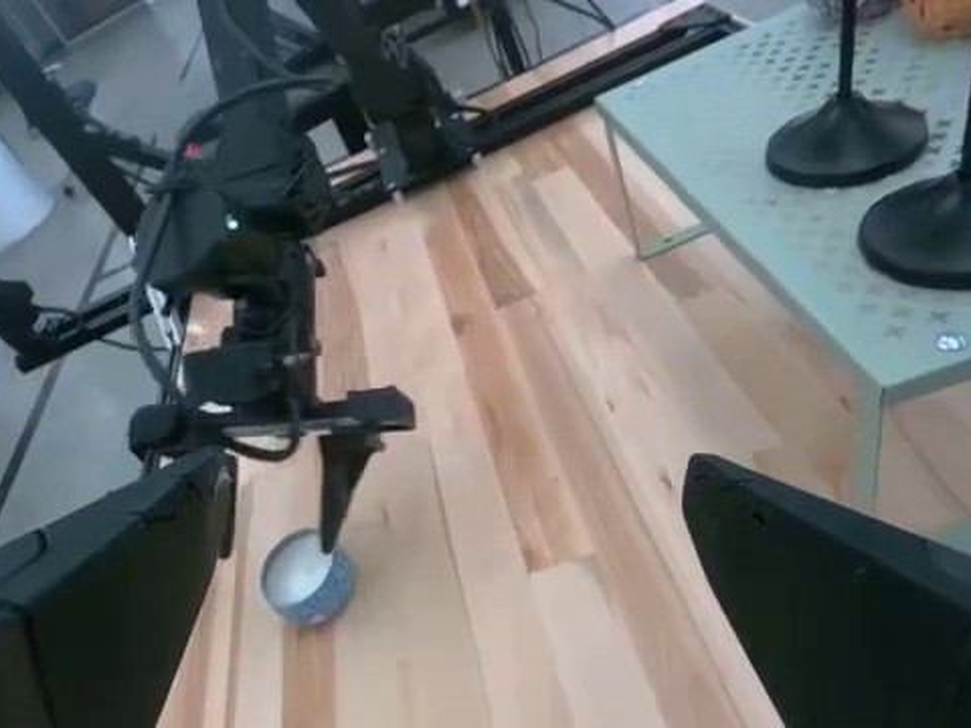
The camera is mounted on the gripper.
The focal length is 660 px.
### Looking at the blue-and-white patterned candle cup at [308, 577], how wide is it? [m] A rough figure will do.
0.06 meters

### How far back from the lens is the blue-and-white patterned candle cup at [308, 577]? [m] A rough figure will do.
0.44 meters

